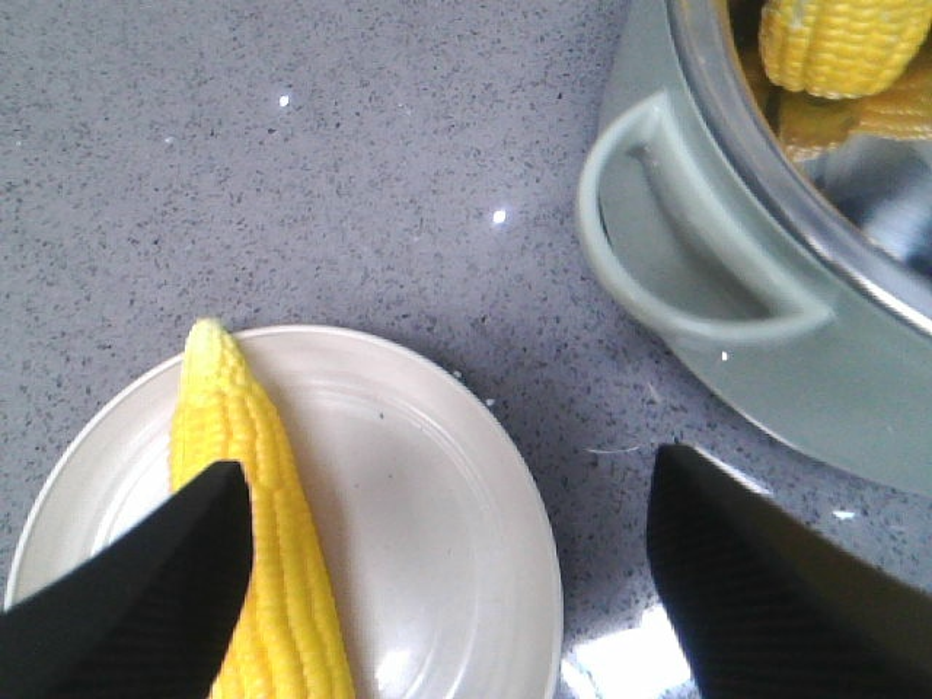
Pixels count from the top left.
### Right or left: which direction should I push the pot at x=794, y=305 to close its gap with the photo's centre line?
left

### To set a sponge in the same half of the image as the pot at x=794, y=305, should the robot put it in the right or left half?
right

